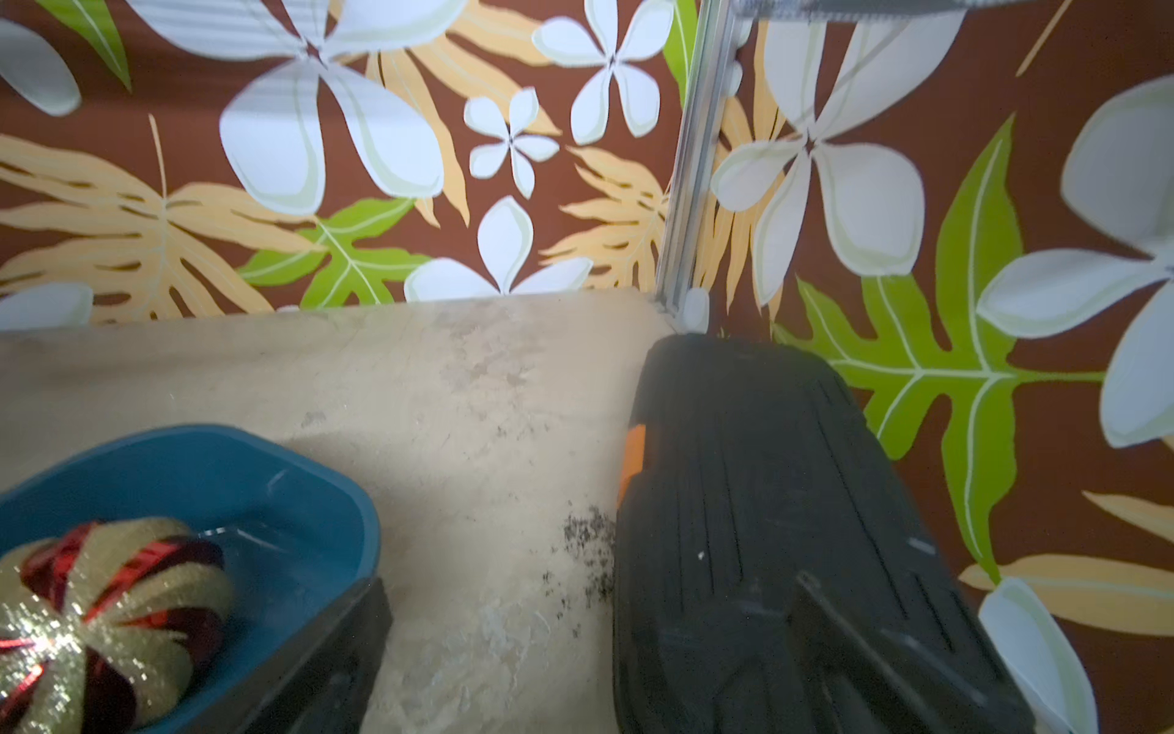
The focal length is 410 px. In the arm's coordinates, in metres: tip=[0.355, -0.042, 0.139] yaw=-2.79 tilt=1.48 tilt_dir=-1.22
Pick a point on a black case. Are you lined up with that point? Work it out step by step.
Black case: pixel (749, 476)
Where the gripper would land if lowered straight down: below the picture
Gap right in the picture ~ 0.082 m
Gap up in the picture ~ 0.092 m
Picture right, in the arm's axes = (cos(yaw), sin(yaw)) = (cos(-2.79), sin(-2.79)) = (-0.939, -0.344)
Picture up, in the arm's axes = (-sin(yaw), cos(yaw)) = (0.344, -0.939)
Move = gap right * picture right + gap up * picture up = 0.082 * (-0.939, -0.344) + 0.092 * (0.344, -0.939) = (-0.045, -0.115) m
New position = tip + move = (0.355, -0.042) + (-0.045, -0.115) = (0.310, -0.157) m
Distance to move = sqrt((-0.045)**2 + (-0.115)**2) = 0.123 m
Lined up (within 0.02 m)? 0.123 >= 0.02, so no
